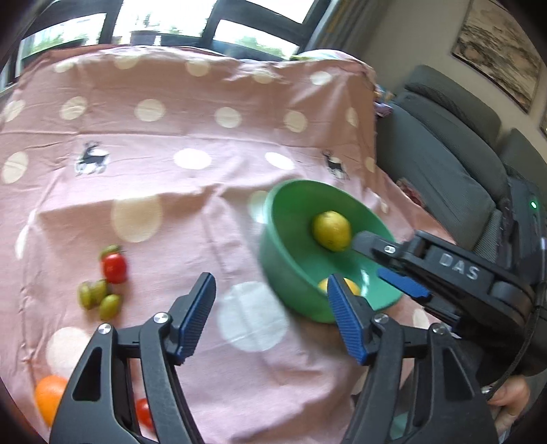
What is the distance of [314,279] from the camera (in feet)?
0.88

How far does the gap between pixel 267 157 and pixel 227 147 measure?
0.306ft

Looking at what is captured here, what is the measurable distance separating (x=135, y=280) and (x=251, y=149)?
0.37m

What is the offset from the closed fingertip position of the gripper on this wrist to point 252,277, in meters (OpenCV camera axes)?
(-0.022, 0.020, 0.076)

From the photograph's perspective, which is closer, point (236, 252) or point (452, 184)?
point (236, 252)

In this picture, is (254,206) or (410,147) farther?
(410,147)

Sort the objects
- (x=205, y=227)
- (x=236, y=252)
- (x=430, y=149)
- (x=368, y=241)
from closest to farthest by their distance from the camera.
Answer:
(x=368, y=241) < (x=236, y=252) < (x=205, y=227) < (x=430, y=149)

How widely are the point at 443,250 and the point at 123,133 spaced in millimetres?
495

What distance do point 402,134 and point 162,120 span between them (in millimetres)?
812

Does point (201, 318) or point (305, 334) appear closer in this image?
point (201, 318)

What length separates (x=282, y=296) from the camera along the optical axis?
208 mm

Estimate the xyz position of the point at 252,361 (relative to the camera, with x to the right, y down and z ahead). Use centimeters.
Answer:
(-2.0, 12.6, 16.1)

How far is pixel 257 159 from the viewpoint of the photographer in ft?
1.42

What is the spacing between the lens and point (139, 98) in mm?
342

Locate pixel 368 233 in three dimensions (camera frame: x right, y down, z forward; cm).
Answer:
(7.2, 0.8, 14.9)

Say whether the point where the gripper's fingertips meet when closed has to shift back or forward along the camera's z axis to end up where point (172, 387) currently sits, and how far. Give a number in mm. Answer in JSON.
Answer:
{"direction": "back", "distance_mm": 88}

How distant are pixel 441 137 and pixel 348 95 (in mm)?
487

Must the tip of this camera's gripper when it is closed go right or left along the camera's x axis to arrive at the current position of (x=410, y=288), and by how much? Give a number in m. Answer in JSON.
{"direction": "right", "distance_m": 0.121}

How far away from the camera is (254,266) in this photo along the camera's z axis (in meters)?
0.21

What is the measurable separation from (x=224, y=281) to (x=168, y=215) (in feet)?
0.37

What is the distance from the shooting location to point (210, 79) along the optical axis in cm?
44.4

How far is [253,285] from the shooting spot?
0.663 ft

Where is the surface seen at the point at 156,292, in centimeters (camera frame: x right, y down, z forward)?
(-12.2, 7.2, 18.4)

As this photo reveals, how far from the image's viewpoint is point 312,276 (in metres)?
0.27

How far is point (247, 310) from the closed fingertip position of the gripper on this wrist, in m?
0.08

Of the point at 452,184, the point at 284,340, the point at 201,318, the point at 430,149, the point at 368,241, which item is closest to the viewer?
the point at 201,318

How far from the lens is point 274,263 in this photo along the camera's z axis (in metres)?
0.20
